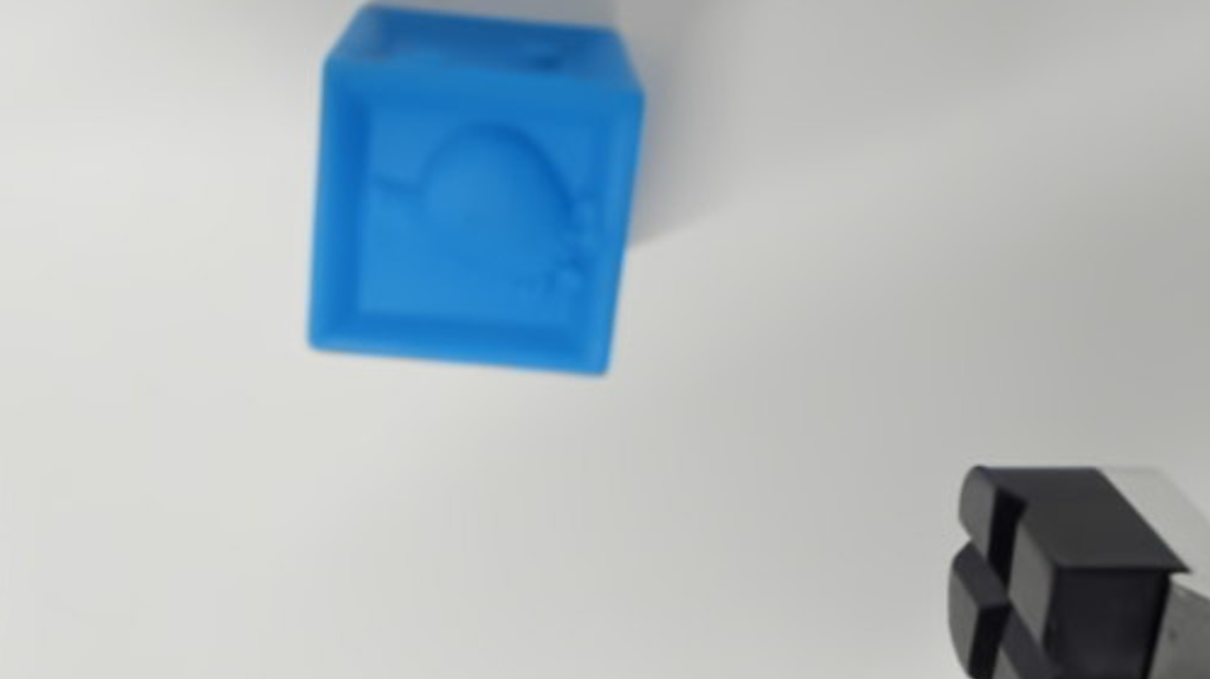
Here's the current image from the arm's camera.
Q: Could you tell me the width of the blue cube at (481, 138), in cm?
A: My estimate is 5.2 centimetres.
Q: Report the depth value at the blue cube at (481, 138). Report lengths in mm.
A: Estimated at 205 millimetres.
